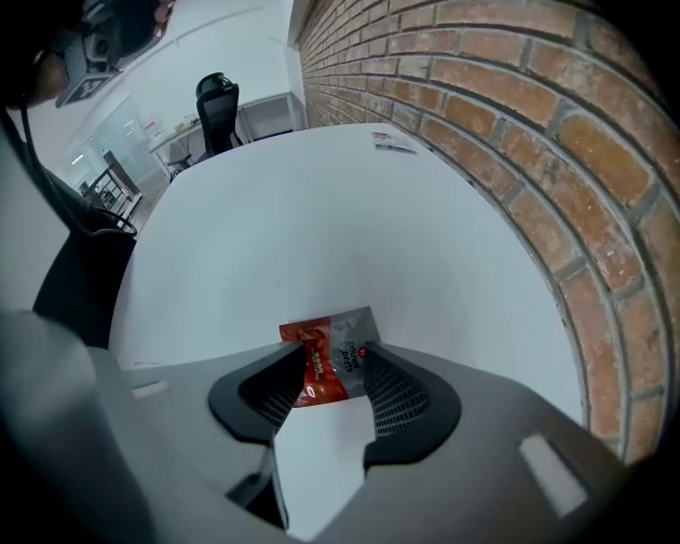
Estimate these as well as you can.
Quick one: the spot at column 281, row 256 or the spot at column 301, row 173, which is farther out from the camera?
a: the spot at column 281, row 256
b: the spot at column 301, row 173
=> b
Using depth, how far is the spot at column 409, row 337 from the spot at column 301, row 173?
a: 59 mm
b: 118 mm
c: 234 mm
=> c
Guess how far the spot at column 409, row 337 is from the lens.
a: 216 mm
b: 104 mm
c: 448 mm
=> b
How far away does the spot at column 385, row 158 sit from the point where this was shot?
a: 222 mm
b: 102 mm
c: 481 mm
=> a
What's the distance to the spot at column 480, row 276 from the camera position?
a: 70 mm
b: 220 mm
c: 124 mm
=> c
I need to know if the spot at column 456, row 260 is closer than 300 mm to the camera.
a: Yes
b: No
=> a
